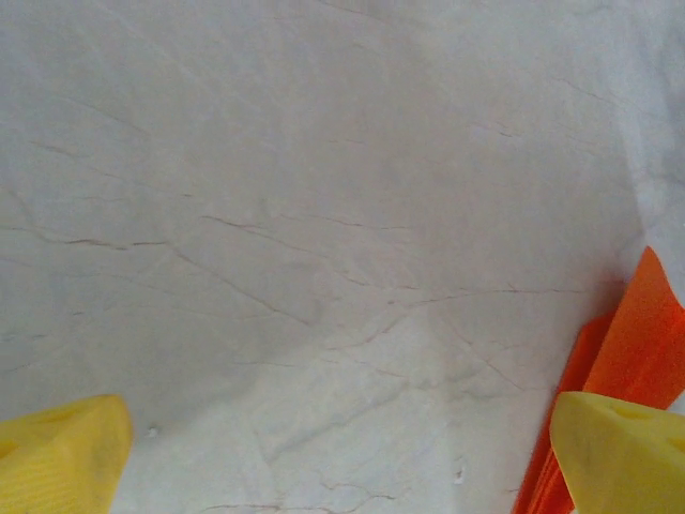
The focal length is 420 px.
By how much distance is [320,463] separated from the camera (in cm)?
16.2

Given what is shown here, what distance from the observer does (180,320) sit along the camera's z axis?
0.462ft

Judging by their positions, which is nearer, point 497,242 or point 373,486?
point 373,486

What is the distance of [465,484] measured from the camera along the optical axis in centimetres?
19.4

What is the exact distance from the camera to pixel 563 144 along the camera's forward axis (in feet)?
0.780

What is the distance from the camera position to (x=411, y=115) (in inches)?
7.43

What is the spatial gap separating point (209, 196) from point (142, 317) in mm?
46

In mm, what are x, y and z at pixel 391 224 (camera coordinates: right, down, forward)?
(24, -15, 181)

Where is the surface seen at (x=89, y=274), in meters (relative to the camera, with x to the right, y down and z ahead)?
(-0.077, 0.005, 0.129)

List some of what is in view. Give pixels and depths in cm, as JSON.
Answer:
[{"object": "orange paper", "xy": [632, 354], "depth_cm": 25.2}]

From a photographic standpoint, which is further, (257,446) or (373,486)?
(373,486)

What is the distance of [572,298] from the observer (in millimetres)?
235

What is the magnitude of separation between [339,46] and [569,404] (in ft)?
0.505

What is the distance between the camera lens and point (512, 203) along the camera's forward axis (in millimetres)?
216

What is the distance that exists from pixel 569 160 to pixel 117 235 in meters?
0.236

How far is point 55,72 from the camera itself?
0.418ft

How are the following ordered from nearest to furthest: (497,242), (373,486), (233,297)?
(233,297) < (373,486) < (497,242)

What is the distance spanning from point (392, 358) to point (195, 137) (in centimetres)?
11.6
